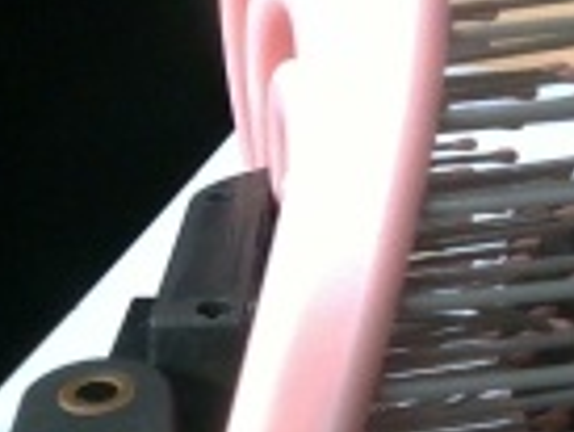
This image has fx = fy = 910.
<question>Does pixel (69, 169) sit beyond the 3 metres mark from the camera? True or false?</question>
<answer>False.</answer>
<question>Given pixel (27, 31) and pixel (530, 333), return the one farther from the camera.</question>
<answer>pixel (27, 31)</answer>
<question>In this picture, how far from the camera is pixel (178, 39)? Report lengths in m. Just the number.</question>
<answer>1.33</answer>
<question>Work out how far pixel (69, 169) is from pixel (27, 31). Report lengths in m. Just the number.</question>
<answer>0.20</answer>
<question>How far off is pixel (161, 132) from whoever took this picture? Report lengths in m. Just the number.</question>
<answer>1.35</answer>
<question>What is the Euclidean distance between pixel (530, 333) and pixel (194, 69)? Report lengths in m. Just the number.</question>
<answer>1.31</answer>
